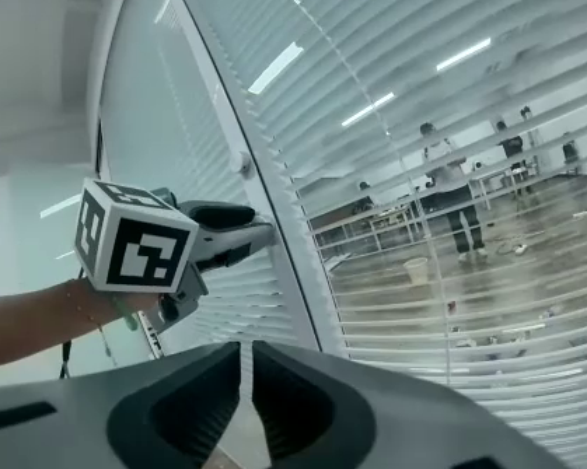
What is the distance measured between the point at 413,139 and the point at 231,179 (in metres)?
0.279

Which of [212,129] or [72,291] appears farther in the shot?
[212,129]

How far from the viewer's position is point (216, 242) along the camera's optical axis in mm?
200

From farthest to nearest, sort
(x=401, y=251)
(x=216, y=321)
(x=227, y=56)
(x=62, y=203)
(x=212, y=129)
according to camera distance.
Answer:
(x=62, y=203)
(x=216, y=321)
(x=212, y=129)
(x=227, y=56)
(x=401, y=251)

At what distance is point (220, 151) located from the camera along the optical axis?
0.359 meters

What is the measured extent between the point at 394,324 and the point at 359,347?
0.066m

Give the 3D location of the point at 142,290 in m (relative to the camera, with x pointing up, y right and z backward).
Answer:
(-0.044, -0.115, -0.133)

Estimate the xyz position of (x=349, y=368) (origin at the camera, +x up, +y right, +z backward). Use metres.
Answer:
(-0.052, 0.024, -0.076)

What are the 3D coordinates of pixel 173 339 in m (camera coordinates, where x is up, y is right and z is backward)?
(-0.503, -0.548, -0.819)

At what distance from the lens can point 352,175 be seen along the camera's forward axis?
23.7 cm

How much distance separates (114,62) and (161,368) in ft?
5.049

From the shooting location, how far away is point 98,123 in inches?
46.47

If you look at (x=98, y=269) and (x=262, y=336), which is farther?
(x=262, y=336)

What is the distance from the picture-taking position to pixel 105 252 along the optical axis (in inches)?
4.07

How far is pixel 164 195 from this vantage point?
0.587 ft

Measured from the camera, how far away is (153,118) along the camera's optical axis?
1.671 feet

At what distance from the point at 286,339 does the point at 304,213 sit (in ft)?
0.727

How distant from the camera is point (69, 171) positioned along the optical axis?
1438 mm

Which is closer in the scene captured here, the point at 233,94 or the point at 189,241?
the point at 189,241

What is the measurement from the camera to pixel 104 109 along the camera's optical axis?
95.5 centimetres

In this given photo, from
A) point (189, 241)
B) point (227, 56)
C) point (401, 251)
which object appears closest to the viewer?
point (189, 241)

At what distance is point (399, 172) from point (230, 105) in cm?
26.0

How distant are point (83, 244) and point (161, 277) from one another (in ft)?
0.233
